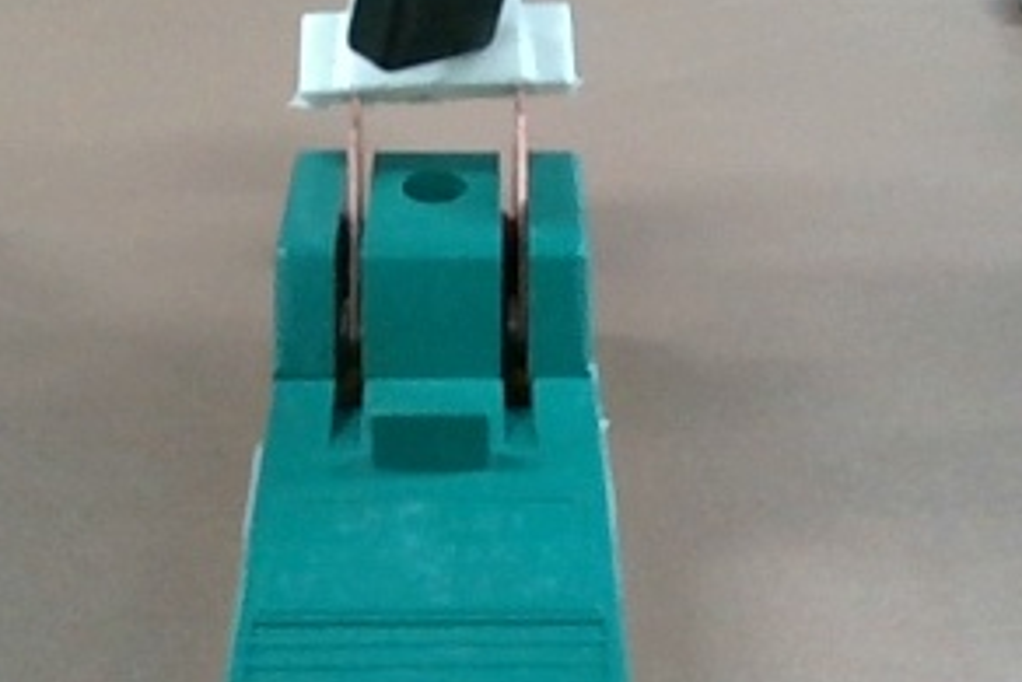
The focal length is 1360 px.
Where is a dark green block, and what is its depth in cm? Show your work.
Pixel: (421, 655)
Edges: (243, 566), (617, 566)
Apparent size = 617 - 243 = 374 px
True size ~ 4.3 cm
Depth = focal length * true size / apparent size = 1360 * 4.3 / 374 = 15.6 cm
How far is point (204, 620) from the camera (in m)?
0.191
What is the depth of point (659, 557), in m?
0.200
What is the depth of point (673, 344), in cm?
24.0
